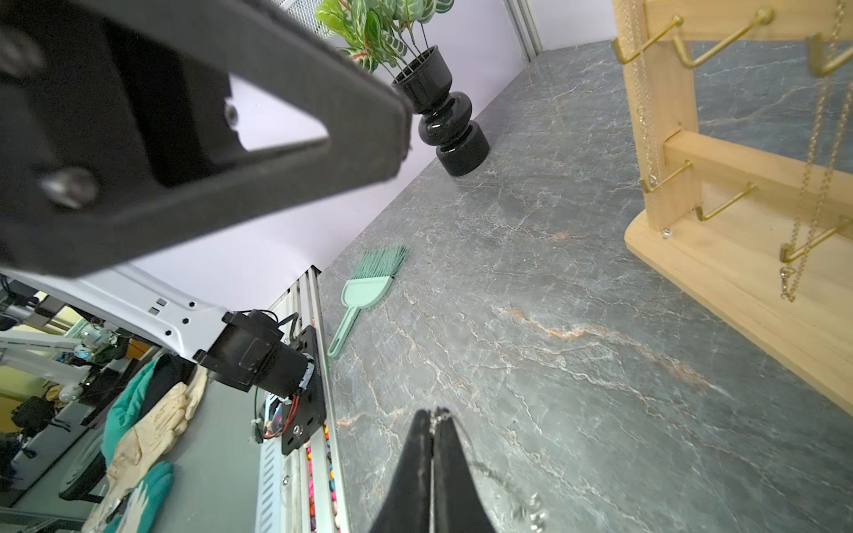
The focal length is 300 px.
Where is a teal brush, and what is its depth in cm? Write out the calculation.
Location: (365, 289)
Edges: (328, 350), (390, 247)
Apparent size = sqrt((390 - 328)^2 + (350 - 247)^2) = 120 px
Real size ≈ 18.7 cm
Distance from the camera = focal length * real size / apparent size = 300 * 18.7 / 120 = 46.8 cm
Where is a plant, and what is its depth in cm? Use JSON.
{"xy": [371, 23], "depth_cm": 39.9}
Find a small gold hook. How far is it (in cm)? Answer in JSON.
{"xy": [679, 21], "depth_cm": 14.8}
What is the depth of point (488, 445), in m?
0.253
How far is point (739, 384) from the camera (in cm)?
18.7
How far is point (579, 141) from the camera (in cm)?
41.5
